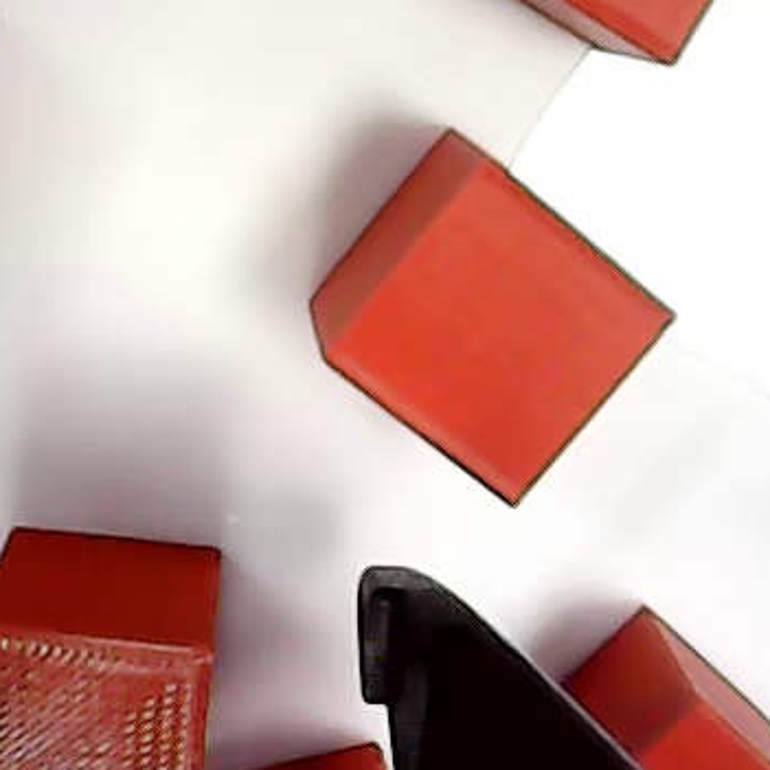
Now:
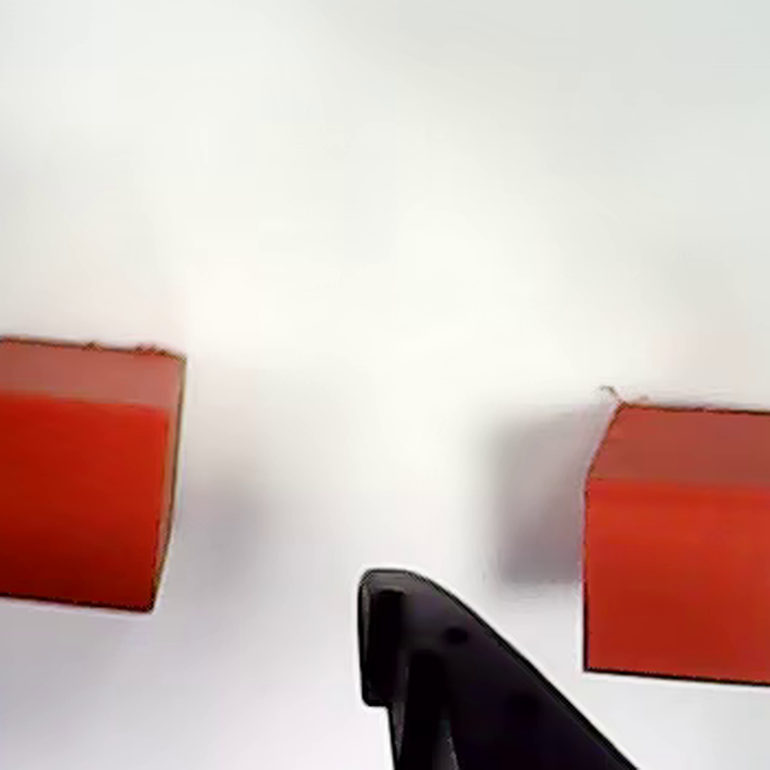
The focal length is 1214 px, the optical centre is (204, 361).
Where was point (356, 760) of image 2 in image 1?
[692, 450]
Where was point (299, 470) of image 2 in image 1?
out of view
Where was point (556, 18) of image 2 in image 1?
out of view
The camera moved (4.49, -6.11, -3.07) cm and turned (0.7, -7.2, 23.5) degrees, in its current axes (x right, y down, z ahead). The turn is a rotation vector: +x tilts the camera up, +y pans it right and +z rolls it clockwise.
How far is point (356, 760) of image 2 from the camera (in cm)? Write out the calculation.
Same point in image 1: (692, 450)
Lens distortion: too large to triangulate
Depth ≈ 13.8 cm
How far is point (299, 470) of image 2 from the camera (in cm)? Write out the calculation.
Same point in image 1: out of view, so can't triangulate
Depth ≈ 13.1 cm
